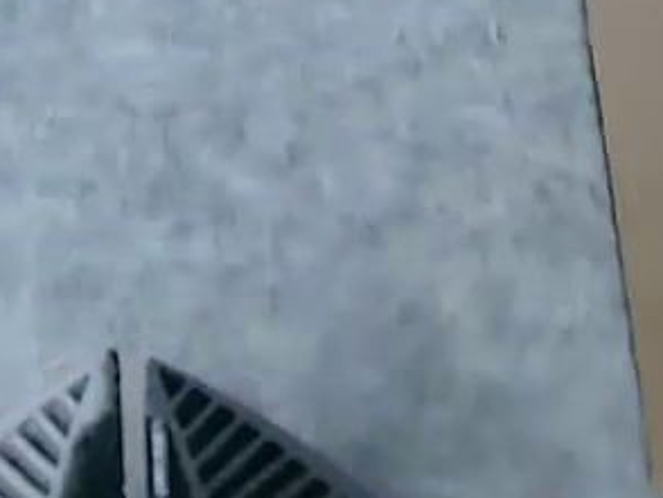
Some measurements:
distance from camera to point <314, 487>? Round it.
10 cm
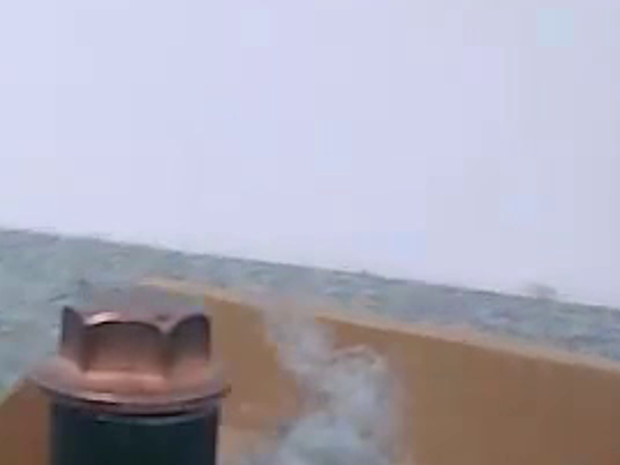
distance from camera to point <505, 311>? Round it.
49 cm
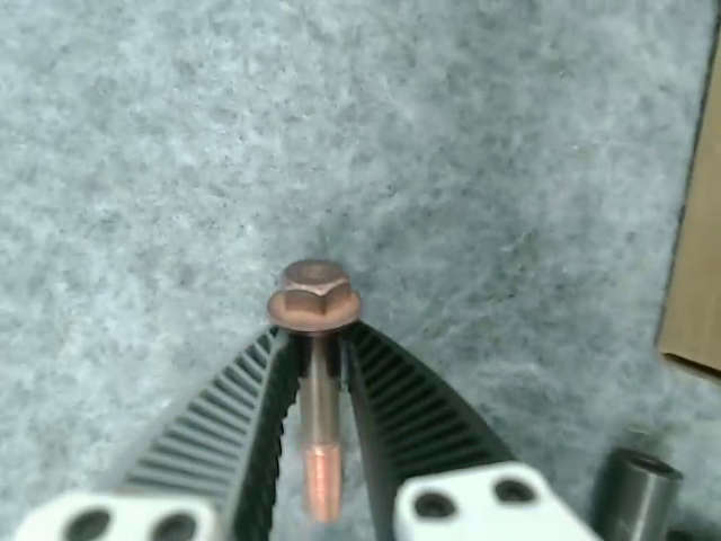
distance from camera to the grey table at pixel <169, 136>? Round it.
14 cm
